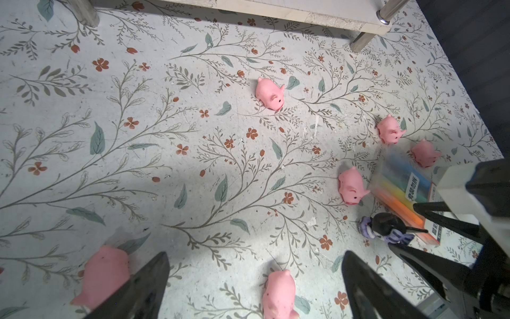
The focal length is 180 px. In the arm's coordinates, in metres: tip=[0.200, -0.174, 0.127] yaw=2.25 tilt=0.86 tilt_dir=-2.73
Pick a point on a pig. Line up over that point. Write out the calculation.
Pig: at (280, 290)
Where the gripper would land: (222, 246)
Error right in the picture ≈ 0.057 m
Error up in the picture ≈ -0.039 m
Picture right, in the arm's axes = (cos(yaw), sin(yaw)) = (cos(2.25), sin(2.25)) = (-0.628, 0.778)
Picture up, in the arm's axes = (-sin(yaw), cos(yaw)) = (-0.778, -0.628)
Move = error right × picture right + error up × picture up = 0.057 × (-0.628, 0.778) + (-0.039) × (-0.778, -0.628) = (-0.005, 0.069) m
New position = tip + move = (0.200, -0.174) + (-0.005, 0.069) = (0.195, -0.105) m
Length of the move = √((-0.005)² + 0.069²) = 0.069 m
Lined up before moving (within 0.02 m)? 0.069 ≥ 0.02, so no
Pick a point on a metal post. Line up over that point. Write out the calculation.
Metal post: at (390, 11)
Where the gripper would land: (222, 246)
Error right in the picture ≈ 0.259 m
Error up in the picture ≈ 0.349 m
Picture right, in the arm's axes = (cos(yaw), sin(yaw)) = (cos(2.25), sin(2.25)) = (-0.628, 0.778)
Picture up, in the arm's axes = (-sin(yaw), cos(yaw)) = (-0.778, -0.628)
Move = error right × picture right + error up × picture up = 0.259 × (-0.628, 0.778) + 0.349 × (-0.778, -0.628) = (-0.434, -0.018) m
New position = tip + move = (0.200, -0.174) + (-0.434, -0.018) = (-0.234, -0.192) m
Length of the move = √((-0.434)² + (-0.018)²) = 0.434 m
Lined up before moving (within 0.02 m)? 0.434 ≥ 0.02, so no
